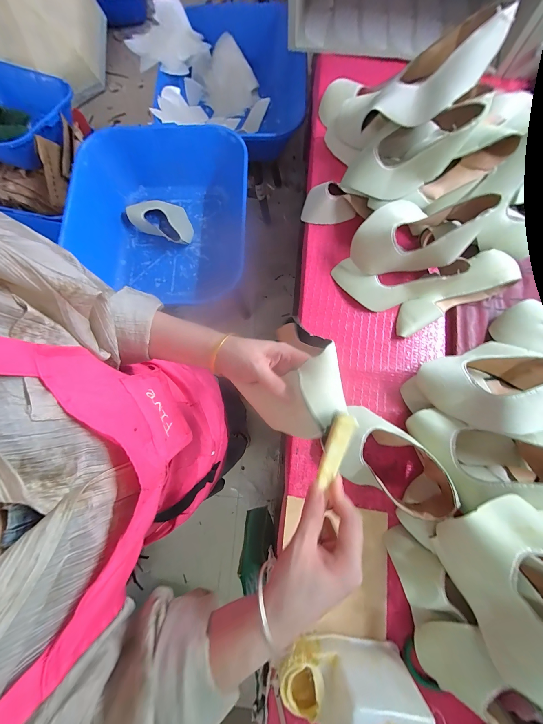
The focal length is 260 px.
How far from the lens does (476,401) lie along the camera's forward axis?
1.437 ft

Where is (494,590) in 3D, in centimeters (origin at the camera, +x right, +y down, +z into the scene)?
(31.4, 32.1, 36.3)

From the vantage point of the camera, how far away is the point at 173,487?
377 mm

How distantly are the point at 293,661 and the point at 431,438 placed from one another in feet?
1.439

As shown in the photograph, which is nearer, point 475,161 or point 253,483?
point 475,161

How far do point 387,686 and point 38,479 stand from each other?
562mm

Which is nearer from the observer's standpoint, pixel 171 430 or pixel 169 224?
pixel 171 430

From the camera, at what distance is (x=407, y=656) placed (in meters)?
0.467

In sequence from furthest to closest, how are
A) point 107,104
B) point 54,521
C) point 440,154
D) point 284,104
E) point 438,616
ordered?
1. point 107,104
2. point 284,104
3. point 440,154
4. point 438,616
5. point 54,521

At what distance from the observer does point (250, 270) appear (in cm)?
149.0

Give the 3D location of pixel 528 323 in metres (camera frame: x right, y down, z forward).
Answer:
(0.507, -0.076, 0.509)

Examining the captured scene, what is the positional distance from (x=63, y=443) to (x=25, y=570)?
73mm

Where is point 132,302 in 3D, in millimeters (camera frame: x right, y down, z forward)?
(-162, -69, 301)

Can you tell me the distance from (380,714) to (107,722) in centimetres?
37.1

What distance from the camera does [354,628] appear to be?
0.472 m

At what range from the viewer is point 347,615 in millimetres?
476

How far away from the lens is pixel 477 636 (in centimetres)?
39.9

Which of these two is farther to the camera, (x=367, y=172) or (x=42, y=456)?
(x=367, y=172)

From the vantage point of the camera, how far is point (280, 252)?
1496mm

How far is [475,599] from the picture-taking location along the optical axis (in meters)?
0.394

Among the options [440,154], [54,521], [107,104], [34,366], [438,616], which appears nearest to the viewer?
[54,521]

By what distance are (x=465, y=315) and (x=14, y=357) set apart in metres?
0.724

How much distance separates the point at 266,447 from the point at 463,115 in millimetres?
1234
